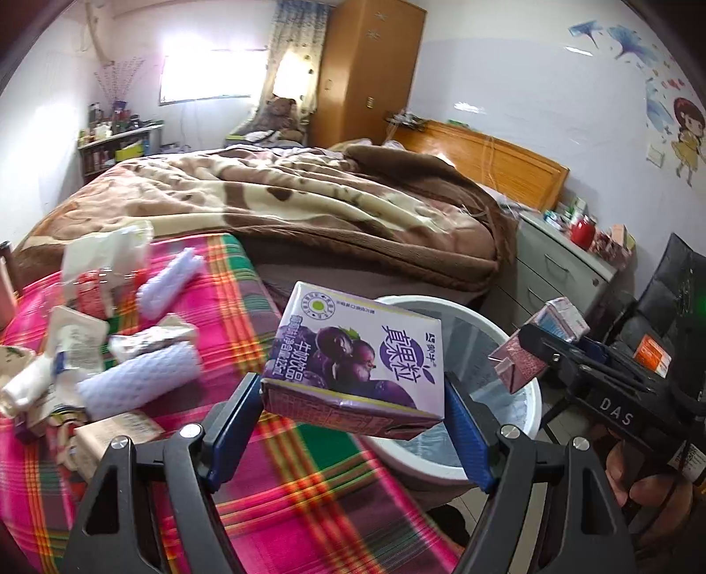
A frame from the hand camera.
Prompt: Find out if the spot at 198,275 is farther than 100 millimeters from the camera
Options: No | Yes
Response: Yes

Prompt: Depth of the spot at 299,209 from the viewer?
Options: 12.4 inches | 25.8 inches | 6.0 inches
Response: 25.8 inches

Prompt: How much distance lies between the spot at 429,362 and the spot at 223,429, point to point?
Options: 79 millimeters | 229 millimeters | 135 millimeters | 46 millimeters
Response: 79 millimeters

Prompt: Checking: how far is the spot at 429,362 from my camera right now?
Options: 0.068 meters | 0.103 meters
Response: 0.103 meters

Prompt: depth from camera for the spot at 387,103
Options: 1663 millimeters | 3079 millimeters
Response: 1663 millimeters

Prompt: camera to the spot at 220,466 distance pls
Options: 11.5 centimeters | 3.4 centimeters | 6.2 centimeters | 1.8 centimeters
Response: 6.2 centimeters

